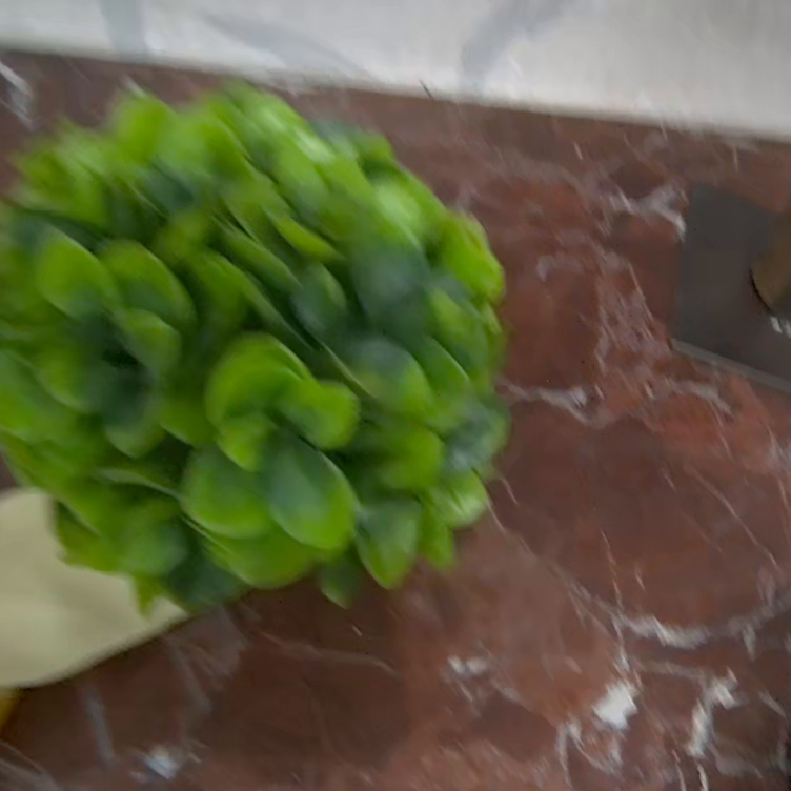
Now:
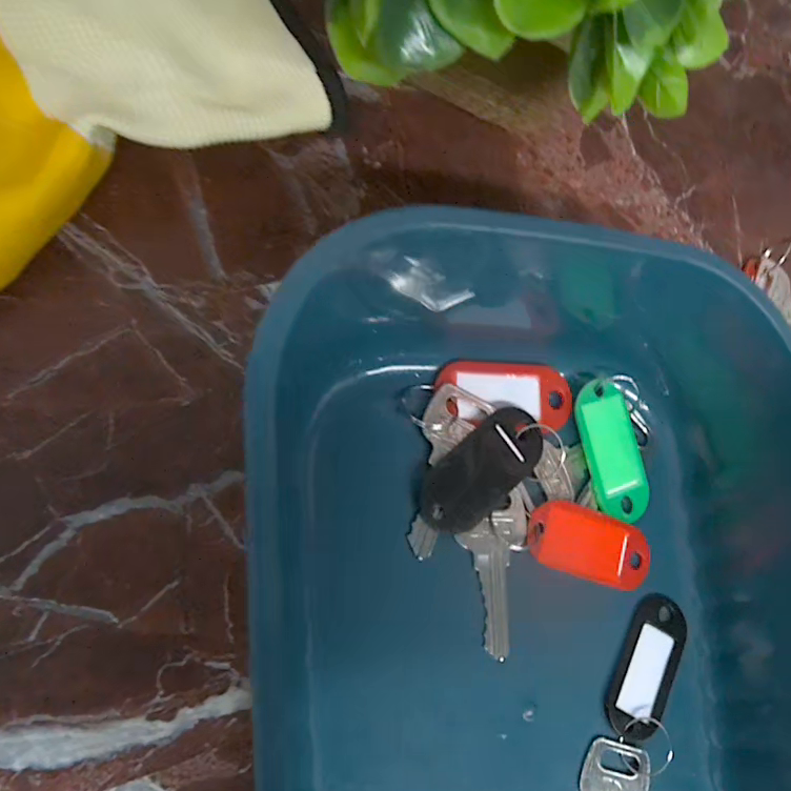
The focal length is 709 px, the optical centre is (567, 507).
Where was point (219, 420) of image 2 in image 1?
out of view
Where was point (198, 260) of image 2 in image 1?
[91, 751]
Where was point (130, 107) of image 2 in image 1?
[23, 657]
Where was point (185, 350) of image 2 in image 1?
out of view
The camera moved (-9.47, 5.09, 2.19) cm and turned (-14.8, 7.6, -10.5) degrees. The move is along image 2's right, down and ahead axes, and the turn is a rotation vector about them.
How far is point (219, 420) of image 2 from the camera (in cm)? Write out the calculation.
In image 1: out of view, so can't triangulate
Estimated depth ≈ 20.2 cm
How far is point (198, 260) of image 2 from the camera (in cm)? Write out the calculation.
In image 1: (91, 751)
Lens distortion: small, but non-square pixels can throw off triangulation
Estimated depth ≈ 20.7 cm
